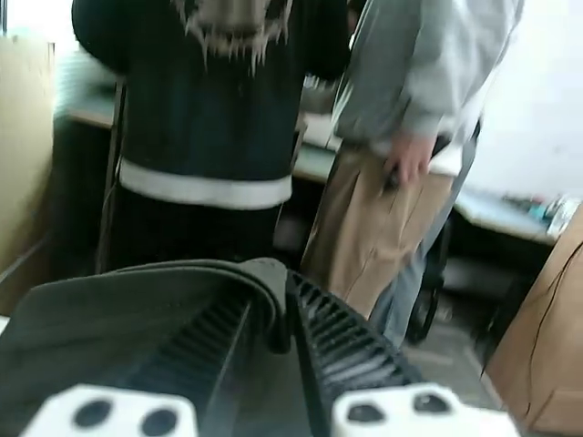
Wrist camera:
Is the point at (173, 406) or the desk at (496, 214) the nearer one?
the point at (173, 406)
